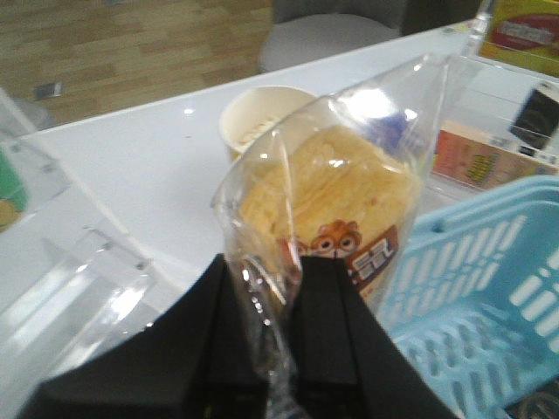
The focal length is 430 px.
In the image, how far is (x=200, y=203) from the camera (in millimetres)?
611

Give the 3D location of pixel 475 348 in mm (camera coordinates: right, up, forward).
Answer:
(211, -171, 466)

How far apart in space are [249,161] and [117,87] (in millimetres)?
2289

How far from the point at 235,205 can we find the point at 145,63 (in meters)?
2.46

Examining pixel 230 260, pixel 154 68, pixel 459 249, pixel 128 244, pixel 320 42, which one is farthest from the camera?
pixel 154 68

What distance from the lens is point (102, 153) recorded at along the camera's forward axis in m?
0.68

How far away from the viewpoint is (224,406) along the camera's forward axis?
0.08m

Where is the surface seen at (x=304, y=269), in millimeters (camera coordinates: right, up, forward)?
(6, -19, 105)

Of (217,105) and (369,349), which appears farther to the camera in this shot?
(217,105)

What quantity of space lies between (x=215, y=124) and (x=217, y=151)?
0.212 ft

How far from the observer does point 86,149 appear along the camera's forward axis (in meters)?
0.68

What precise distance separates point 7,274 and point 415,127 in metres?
0.55

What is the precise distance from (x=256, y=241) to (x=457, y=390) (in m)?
0.42

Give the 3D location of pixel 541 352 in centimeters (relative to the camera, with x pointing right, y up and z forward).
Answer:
(27.7, -17.1, 45.6)

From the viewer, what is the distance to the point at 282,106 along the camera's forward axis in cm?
48.8

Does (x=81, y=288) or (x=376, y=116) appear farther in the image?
(x=81, y=288)

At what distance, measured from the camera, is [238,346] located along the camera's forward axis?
8.3 centimetres

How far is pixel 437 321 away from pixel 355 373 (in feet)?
1.49

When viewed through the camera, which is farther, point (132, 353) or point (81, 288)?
point (81, 288)

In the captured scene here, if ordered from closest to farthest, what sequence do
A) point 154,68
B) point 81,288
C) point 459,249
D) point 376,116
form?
1. point 376,116
2. point 459,249
3. point 81,288
4. point 154,68

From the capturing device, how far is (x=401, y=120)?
178mm

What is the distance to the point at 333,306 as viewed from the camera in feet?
0.30

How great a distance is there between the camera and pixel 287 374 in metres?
0.08
